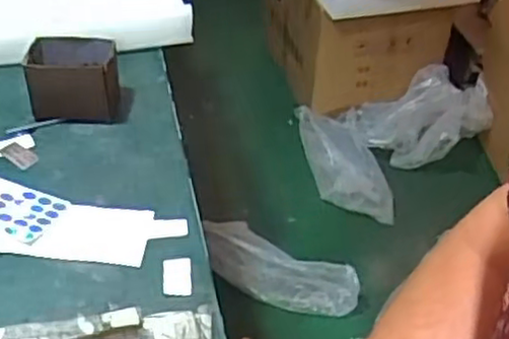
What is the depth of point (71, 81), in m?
1.133
